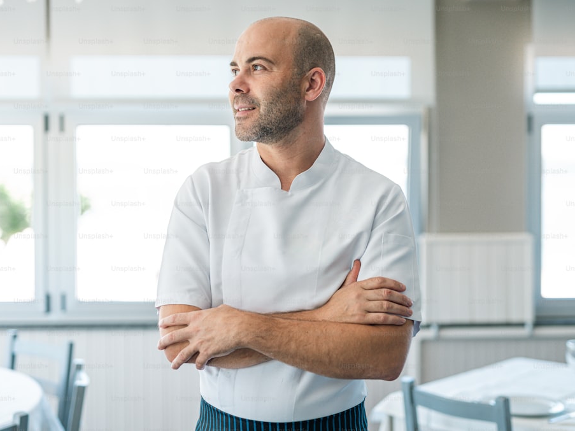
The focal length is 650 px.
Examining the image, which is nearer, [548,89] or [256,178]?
[256,178]

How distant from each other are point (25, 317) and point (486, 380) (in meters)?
2.35

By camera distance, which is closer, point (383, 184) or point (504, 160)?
point (383, 184)

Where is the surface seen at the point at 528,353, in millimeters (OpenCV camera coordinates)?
(1312, 751, 3533)

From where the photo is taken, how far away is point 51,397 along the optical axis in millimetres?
3574

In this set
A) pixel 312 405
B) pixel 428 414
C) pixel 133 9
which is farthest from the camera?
pixel 133 9

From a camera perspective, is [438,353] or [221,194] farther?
[438,353]

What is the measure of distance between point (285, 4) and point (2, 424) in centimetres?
245

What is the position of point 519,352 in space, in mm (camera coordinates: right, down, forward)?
(1260, 744, 3535)

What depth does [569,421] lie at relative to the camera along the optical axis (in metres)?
1.94

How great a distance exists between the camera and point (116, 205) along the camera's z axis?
3.48m

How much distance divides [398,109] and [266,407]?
252 centimetres

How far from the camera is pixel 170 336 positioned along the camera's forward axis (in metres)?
1.22

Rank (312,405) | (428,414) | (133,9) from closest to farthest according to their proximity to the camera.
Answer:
(312,405), (428,414), (133,9)

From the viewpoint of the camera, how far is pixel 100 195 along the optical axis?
3464 mm

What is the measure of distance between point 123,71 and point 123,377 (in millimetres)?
1589

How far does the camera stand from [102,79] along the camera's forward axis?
11.0 ft

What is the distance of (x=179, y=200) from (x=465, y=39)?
8.68ft

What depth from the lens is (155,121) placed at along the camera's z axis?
11.4 ft

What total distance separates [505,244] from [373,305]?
8.10ft

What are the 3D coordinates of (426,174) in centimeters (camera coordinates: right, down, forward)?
(75, -22, 349)

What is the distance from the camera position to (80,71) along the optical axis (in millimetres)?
3349

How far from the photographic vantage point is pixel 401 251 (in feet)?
4.13
